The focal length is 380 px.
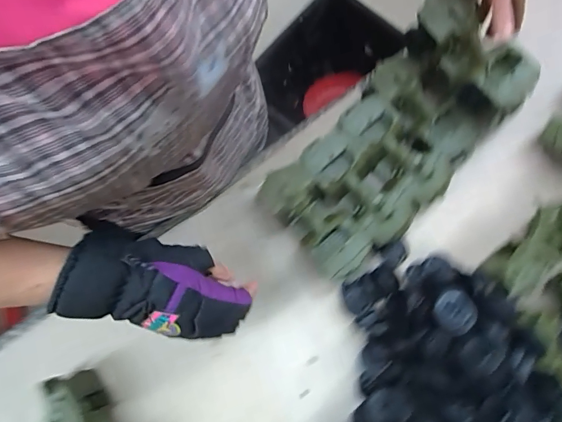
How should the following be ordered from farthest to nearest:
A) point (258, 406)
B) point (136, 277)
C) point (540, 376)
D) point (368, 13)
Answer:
point (368, 13) → point (258, 406) → point (540, 376) → point (136, 277)

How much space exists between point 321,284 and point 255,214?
14.9cm

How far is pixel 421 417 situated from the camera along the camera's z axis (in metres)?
0.438

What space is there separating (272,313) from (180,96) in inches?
15.72

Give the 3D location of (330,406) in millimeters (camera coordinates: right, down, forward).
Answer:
(71, 278, 534)

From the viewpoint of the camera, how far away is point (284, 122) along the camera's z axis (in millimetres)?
1047

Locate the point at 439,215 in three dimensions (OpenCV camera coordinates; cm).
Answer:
(26.3, 0.8, 60.9)

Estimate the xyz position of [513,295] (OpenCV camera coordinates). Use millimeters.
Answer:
(320, 117, 500)

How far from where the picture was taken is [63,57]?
18.0 centimetres

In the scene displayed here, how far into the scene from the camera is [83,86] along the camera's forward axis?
0.202 meters

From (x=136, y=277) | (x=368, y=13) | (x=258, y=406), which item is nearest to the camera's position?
(x=136, y=277)

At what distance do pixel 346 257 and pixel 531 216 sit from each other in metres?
0.276

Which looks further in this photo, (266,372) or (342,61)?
(342,61)

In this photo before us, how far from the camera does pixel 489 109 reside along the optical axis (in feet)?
1.673

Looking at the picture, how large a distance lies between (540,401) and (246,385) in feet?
1.258

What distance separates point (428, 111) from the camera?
21.22 inches

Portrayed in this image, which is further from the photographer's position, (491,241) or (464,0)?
(491,241)

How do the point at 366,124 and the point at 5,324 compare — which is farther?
the point at 5,324

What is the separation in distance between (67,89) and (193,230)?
42.0cm

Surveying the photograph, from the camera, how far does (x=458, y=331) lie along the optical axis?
1.524ft

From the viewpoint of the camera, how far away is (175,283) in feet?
1.240

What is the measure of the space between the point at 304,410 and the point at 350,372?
0.085m

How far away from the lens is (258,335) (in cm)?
57.2
